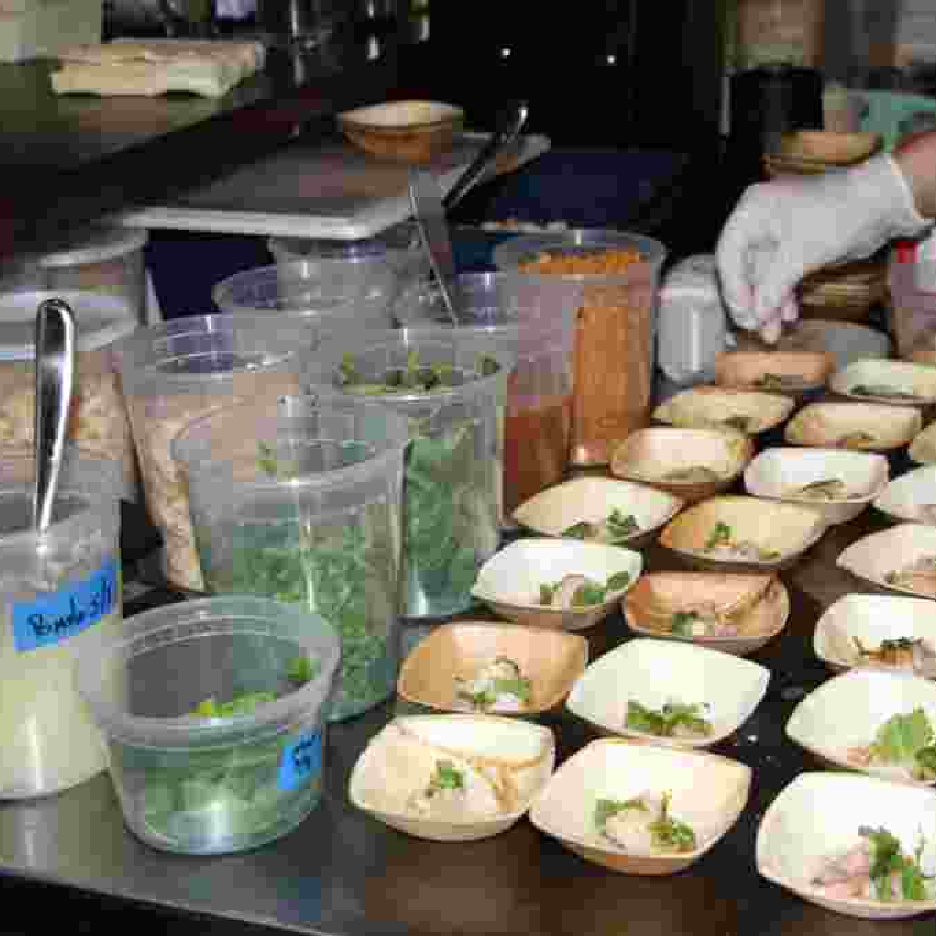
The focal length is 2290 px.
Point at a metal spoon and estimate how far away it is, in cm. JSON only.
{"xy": [51, 403], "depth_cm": 117.1}
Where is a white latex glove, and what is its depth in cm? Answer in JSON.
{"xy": [806, 235], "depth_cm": 162.2}
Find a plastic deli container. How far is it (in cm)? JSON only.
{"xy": [307, 520], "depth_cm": 119.2}
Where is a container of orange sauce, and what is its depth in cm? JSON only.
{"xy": [600, 326], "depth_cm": 150.0}
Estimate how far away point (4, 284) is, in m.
1.38
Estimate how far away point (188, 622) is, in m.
1.17
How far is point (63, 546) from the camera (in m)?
1.14
